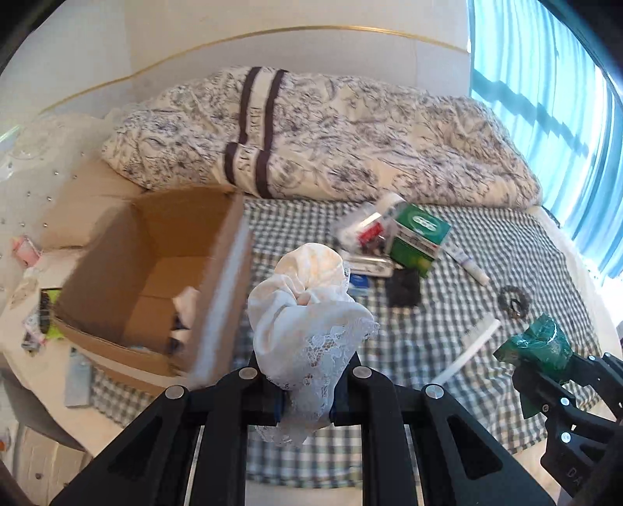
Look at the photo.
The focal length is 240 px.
**Question:** Is the point at (x=434, y=360) set back farther from the camera than the point at (x=180, y=118)?
A: No B: Yes
**Answer:** A: No

**Question:** camera-to-point at (x=282, y=76) minus camera-to-point at (x=377, y=254)?
A: 28cm B: 6cm C: 13cm
**Answer:** A: 28cm

**Question:** Is the point at (x=479, y=206) or is the point at (x=139, y=375) the farther one from the camera?
A: the point at (x=479, y=206) B: the point at (x=139, y=375)
**Answer:** A: the point at (x=479, y=206)

**Question:** Depth reading at the point at (x=468, y=211)?
A: 50cm B: 11cm C: 23cm D: 106cm
**Answer:** A: 50cm

**Question:** Please determine how far apart the point at (x=139, y=375) and the point at (x=377, y=254) are.
A: 78cm B: 39cm C: 10cm D: 19cm
**Answer:** B: 39cm

**Question:** Please compute the straight-line distance between the point at (x=180, y=118) and the point at (x=468, y=211).
A: 192cm B: 95cm C: 135cm
**Answer:** B: 95cm

